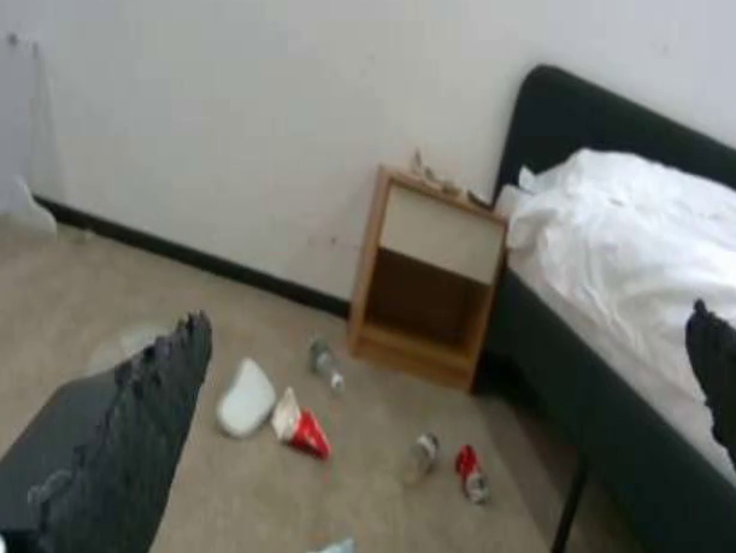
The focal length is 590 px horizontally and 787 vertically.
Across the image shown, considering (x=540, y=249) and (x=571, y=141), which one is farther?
(x=571, y=141)

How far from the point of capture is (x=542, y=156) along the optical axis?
201.7cm

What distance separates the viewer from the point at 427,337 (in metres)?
1.907

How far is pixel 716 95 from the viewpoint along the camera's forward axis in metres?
2.052

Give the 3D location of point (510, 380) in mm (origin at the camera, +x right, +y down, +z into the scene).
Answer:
(496, 271, 1985)

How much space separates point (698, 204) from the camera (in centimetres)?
168.4

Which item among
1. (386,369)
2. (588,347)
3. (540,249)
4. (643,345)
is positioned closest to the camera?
(643,345)

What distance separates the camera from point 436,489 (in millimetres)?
1285

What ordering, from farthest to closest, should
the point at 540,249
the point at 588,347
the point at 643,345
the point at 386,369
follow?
the point at 386,369
the point at 540,249
the point at 588,347
the point at 643,345

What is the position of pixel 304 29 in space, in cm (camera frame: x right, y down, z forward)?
(-20.3, -59.9, 196.8)

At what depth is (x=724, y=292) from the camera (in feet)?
2.813

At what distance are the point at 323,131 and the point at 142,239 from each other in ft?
2.195

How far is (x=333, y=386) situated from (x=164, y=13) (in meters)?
1.082

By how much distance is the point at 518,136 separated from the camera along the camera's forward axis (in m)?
2.010

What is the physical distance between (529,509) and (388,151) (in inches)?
42.31

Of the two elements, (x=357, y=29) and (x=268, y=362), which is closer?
(x=268, y=362)

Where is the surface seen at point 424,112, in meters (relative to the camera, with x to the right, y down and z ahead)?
(0.198, -0.417, 2.027)

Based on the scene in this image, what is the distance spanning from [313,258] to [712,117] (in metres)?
1.489

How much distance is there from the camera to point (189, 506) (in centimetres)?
98.6

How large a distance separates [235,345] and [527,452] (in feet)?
2.731

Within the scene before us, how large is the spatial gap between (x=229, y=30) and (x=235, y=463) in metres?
1.208

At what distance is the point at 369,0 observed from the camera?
1957 mm

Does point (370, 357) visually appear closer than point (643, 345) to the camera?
No
